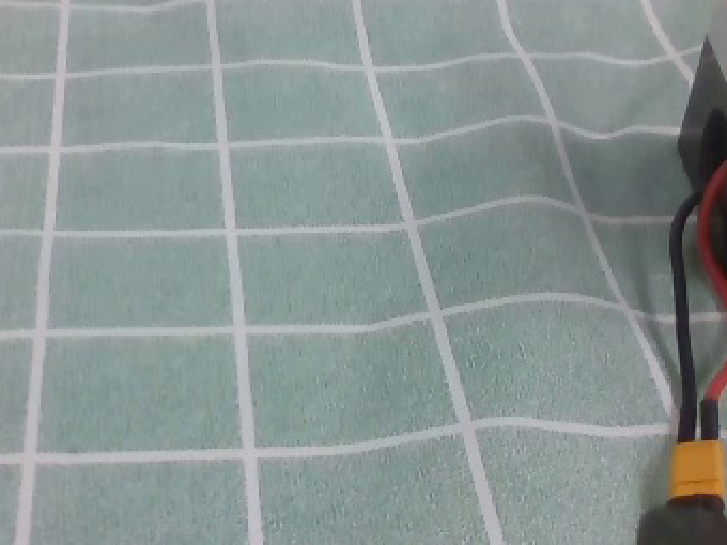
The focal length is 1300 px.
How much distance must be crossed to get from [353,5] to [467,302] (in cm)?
16.3

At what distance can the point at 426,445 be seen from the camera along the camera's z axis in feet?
0.987

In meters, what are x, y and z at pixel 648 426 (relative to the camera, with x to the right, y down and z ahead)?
(0.065, 0.035, 0.304)

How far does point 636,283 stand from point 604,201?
0.118ft

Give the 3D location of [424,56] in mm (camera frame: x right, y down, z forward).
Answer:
(20, -71, 435)

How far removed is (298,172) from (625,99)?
105 millimetres

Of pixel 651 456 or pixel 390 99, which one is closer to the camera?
pixel 651 456

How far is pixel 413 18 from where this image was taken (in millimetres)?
454

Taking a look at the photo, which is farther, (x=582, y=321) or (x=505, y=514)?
(x=582, y=321)

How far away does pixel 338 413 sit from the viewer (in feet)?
1.016

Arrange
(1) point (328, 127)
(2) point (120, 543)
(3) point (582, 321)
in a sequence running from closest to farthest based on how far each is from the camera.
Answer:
(2) point (120, 543), (3) point (582, 321), (1) point (328, 127)

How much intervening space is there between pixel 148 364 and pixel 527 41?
0.187m

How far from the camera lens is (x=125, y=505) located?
0.948ft

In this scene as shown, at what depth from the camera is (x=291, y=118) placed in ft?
1.343

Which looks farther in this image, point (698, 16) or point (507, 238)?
point (698, 16)

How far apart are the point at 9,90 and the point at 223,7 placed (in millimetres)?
85

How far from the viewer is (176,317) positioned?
1.109 feet

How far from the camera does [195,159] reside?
0.394 meters

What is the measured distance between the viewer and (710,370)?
32.0 centimetres

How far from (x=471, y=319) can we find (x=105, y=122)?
0.476 ft

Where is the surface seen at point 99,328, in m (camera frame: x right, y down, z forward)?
(-0.069, 0.014, 0.335)

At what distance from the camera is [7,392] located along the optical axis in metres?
0.317

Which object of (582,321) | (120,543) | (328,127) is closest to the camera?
(120,543)
